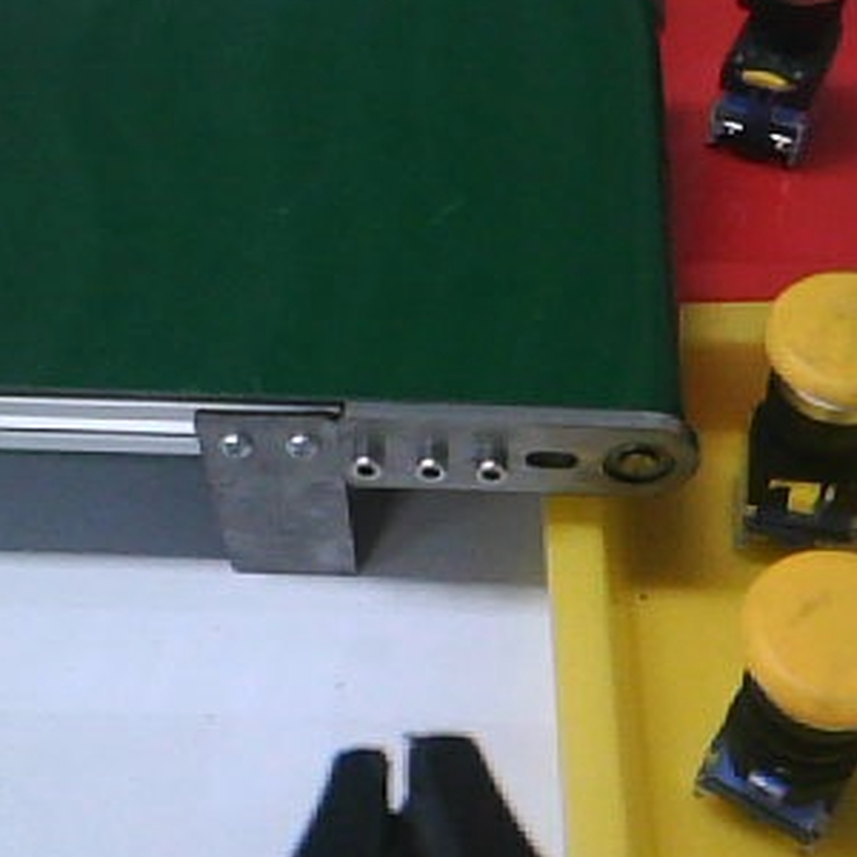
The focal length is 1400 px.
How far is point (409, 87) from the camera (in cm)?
37.5
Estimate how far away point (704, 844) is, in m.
0.33
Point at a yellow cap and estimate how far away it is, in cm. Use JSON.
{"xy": [844, 647], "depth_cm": 27.1}
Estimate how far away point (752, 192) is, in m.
0.45
